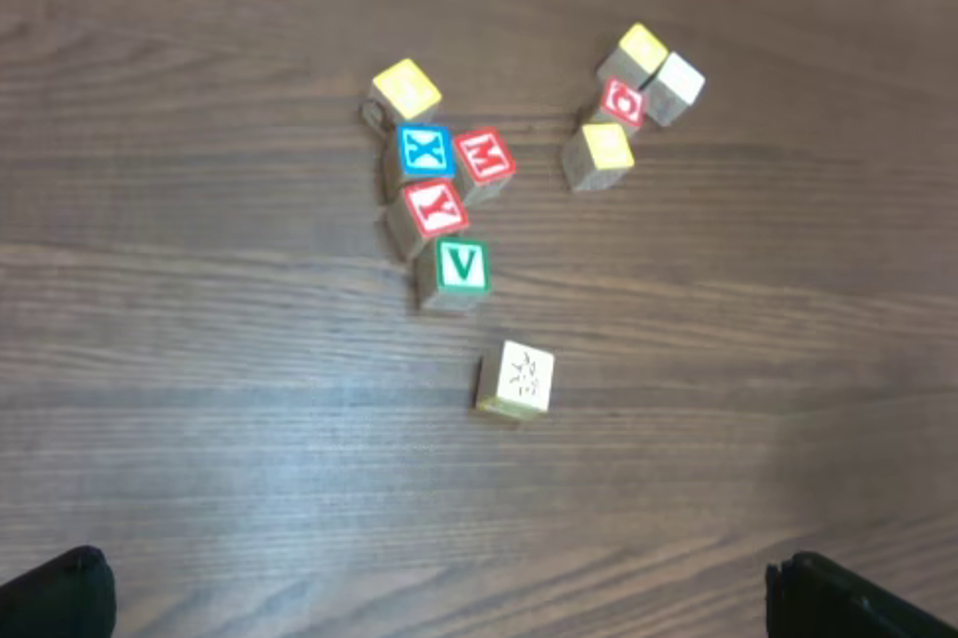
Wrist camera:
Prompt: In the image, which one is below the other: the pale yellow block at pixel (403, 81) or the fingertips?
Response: the fingertips

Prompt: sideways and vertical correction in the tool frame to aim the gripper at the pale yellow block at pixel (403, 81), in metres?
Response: 0.019 metres left / 0.053 metres up

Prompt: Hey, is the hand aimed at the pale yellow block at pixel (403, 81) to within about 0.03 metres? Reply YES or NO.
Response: NO

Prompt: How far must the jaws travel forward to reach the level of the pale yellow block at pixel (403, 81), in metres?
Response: about 0.311 metres

